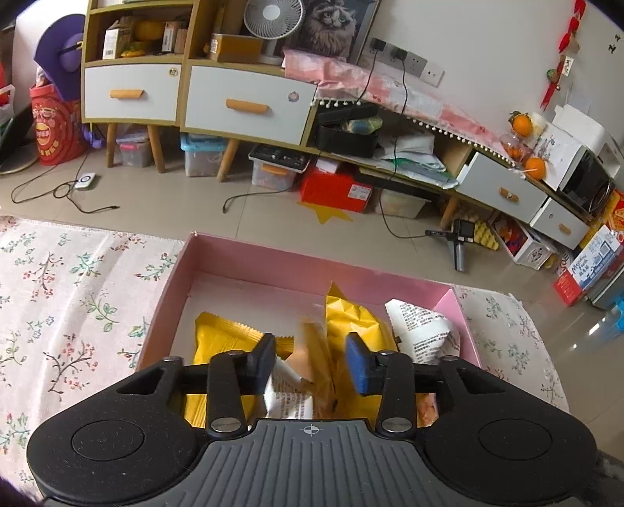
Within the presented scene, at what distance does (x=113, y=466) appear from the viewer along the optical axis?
0.038m

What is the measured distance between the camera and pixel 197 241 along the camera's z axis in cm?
22.4

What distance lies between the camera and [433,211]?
115.0 centimetres

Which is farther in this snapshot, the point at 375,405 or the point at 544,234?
the point at 544,234

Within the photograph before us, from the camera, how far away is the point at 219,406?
6.7 cm

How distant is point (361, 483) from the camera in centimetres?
4.3

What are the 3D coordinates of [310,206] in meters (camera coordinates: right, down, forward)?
(-0.007, -0.217, 0.971)

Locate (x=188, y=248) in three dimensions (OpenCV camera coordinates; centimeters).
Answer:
(-9.7, -1.7, 21.2)

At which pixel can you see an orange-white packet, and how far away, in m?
(300, 374), 0.168 m

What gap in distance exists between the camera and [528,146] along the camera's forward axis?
961 mm

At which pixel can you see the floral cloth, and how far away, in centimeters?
[78, 296], 19.6 centimeters

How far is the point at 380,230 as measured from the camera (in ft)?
3.217

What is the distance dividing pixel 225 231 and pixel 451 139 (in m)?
0.835

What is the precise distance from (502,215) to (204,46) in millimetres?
1525

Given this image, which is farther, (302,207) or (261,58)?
(302,207)

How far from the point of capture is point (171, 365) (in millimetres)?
84

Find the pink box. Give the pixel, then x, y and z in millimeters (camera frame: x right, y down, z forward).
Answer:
[218,269], at (-81, -1, 244)

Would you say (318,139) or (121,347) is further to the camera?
(318,139)

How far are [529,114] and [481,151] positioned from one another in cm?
50.2

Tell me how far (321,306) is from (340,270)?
0.039 meters
